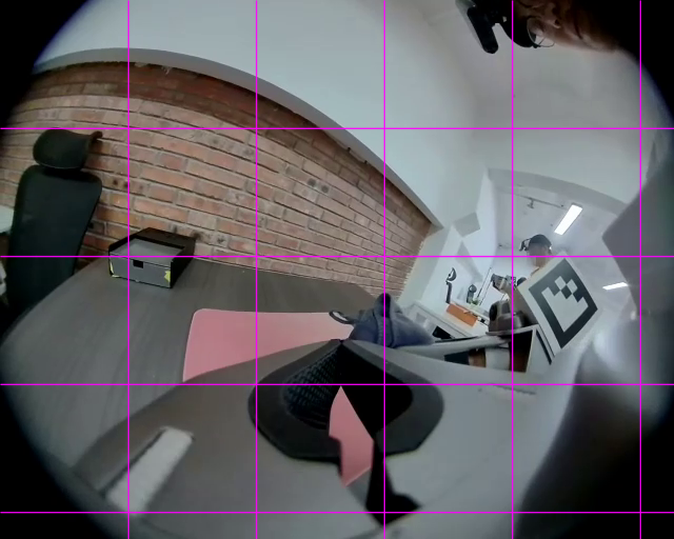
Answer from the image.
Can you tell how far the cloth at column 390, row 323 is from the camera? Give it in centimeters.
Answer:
14.7 centimetres.
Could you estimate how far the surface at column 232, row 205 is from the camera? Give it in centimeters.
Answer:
52.3 centimetres.
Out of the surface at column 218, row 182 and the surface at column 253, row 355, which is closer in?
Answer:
The surface at column 253, row 355.
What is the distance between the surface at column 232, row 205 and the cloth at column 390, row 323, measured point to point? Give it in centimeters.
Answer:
66.1 centimetres.
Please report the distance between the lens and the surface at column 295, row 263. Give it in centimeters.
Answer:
75.7 centimetres.
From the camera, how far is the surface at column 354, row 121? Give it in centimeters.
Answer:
50.8 centimetres.
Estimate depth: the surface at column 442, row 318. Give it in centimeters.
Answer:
100.2 centimetres.
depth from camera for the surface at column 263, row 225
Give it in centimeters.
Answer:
61.8 centimetres.
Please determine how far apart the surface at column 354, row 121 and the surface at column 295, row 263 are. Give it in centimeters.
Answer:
68.3 centimetres.
